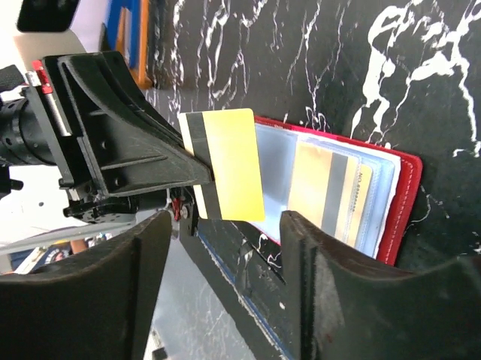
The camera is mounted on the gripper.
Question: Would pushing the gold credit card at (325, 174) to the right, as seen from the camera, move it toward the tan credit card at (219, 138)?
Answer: no

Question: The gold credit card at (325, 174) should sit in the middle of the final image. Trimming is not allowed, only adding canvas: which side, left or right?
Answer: right

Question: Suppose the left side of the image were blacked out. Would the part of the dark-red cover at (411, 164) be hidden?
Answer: no

